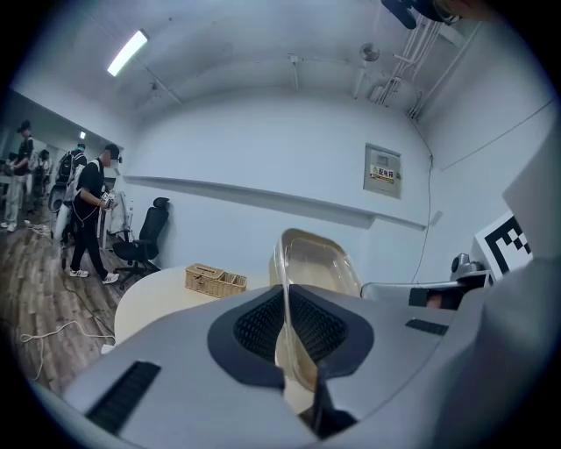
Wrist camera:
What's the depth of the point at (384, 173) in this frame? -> 1.13 m
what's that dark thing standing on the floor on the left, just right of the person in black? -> it's a black office chair.
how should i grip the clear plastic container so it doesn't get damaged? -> hold it gently by its sides, since thin plastic can bend or crack if you squeeze too hard.
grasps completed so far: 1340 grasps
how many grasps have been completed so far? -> 1340 grasps have been completed so far.
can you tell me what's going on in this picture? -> a gripper is holding a clear plastic container near a round table in a white-walled room, with people standing off to the left.
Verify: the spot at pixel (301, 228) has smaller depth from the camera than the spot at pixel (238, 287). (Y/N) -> N
